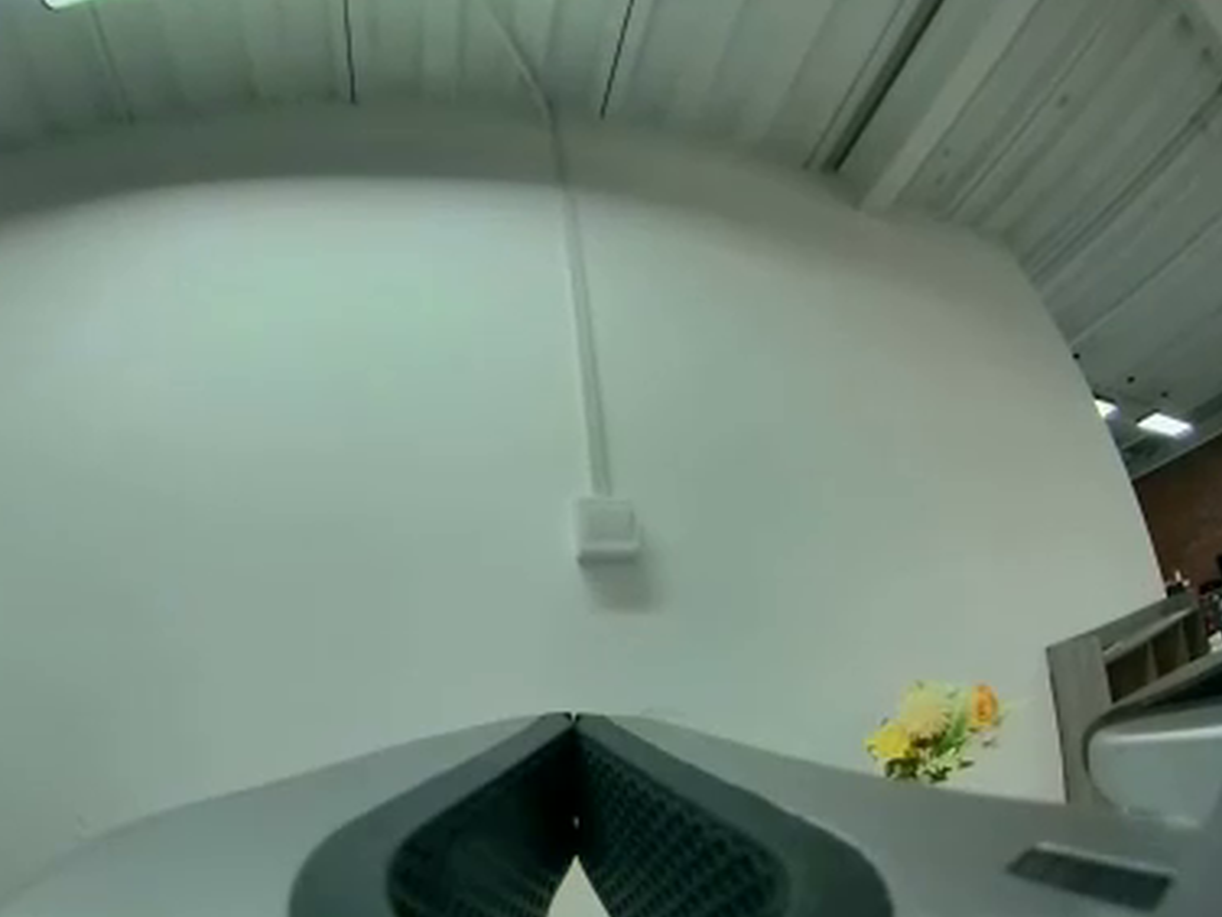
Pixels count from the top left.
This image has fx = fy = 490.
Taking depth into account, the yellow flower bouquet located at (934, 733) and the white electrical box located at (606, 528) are 18.9 inches apart.
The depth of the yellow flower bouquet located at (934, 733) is 16.7 inches.
